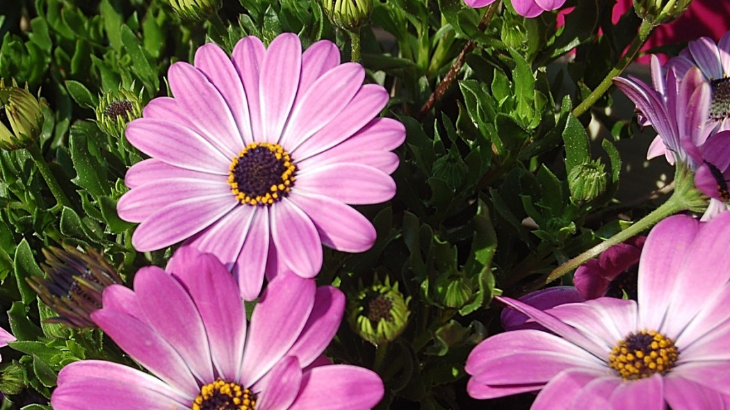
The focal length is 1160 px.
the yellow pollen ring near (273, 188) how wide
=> 15 mm
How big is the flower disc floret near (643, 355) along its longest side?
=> 15 mm
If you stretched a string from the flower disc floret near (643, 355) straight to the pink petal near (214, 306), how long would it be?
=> 89 mm
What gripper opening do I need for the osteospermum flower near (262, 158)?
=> 65 mm
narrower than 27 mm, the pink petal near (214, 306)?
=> yes
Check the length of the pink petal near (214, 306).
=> 29 mm
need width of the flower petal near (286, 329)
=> 10 mm
